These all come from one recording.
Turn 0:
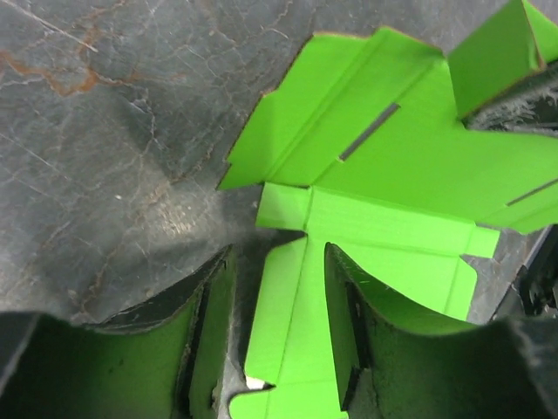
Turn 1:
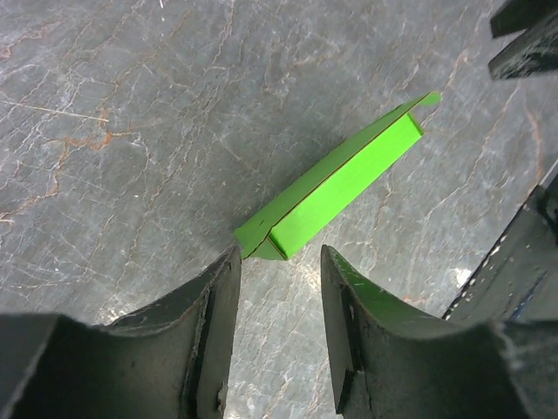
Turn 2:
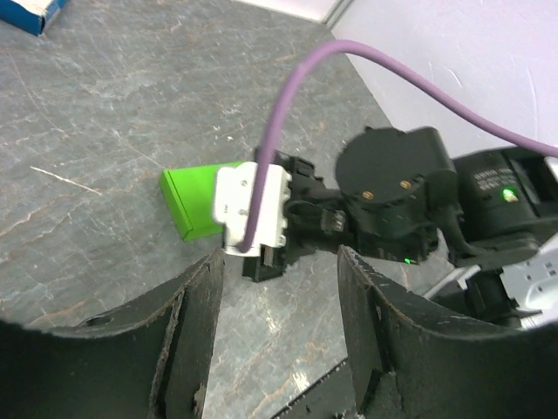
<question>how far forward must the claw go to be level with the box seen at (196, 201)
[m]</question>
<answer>0.186m</answer>
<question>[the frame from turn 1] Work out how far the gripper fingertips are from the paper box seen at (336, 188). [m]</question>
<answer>0.065m</answer>
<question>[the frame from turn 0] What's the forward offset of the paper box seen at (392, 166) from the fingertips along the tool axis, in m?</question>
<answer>0.032m</answer>
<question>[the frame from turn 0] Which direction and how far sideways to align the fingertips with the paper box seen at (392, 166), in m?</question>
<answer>right 0.051m</answer>
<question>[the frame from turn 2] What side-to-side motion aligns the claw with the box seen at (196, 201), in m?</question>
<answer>left 0.099m</answer>
